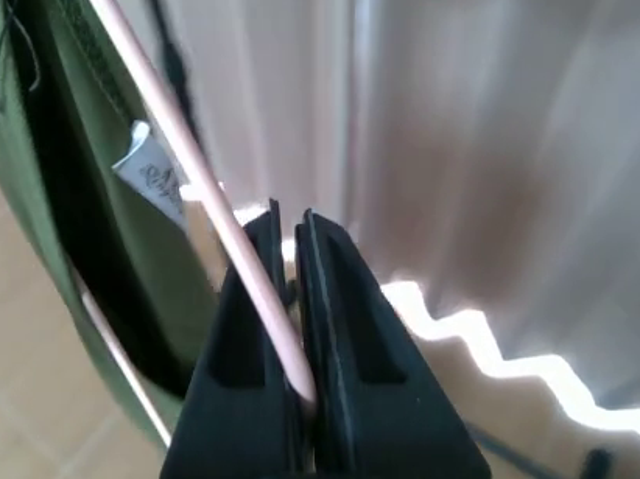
**Question:** Depth to the surface at (485, 187), please. Round it. Tell me briefly.
**Answer:** 0.83 m, roughly.

**Question:** Depth to the surface at (548, 173), please. Round it. Tell me briefly.
**Answer:** 0.78 m, roughly.

**Question:** Depth to the surface at (50, 319), please. Round it. Tell me briefly.
**Answer:** 1.26 m, roughly.

**Question:** Depth to the surface at (326, 14), please. Round it. Tell me briefly.
**Answer:** 0.72 m, roughly.

**Question:** Depth to the surface at (486, 238), please. Round it. Tell me briefly.
**Answer:** 0.93 m, roughly.

**Question:** Depth to the surface at (488, 34), please. Round it. Tell me briefly.
**Answer:** 0.64 m, roughly.

